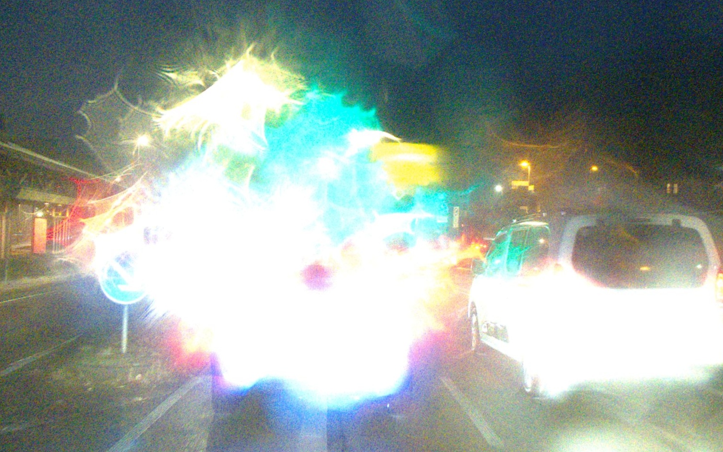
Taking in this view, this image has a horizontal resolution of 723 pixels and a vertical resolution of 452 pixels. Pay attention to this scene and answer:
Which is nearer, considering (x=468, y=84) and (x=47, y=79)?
(x=47, y=79)

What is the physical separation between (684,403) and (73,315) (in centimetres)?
635

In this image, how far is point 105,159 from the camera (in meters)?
8.79

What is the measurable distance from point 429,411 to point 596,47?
3323 millimetres

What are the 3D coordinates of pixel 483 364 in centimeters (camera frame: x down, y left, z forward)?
(165, -152, 968)

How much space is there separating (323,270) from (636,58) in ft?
11.0

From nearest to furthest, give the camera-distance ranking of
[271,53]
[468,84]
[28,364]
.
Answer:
[271,53]
[28,364]
[468,84]

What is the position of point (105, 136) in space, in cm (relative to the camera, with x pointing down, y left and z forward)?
(-98, 292, 882)

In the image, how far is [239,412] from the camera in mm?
6007

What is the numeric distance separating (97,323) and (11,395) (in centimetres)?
132

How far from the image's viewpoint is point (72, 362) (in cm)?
851

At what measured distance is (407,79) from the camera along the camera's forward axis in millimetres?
43145

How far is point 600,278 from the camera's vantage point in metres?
6.94

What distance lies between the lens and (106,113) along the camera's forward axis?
8.95m

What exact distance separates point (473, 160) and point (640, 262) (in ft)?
108

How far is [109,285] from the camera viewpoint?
878 centimetres

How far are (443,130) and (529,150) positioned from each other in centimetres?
488

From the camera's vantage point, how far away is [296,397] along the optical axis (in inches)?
235

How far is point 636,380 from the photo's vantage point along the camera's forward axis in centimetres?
682

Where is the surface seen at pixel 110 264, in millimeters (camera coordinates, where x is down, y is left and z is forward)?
(420, 2863, 8781)

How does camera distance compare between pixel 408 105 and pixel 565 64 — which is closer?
pixel 565 64

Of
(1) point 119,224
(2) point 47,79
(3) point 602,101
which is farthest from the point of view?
(1) point 119,224

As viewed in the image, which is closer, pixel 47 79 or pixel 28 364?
pixel 47 79
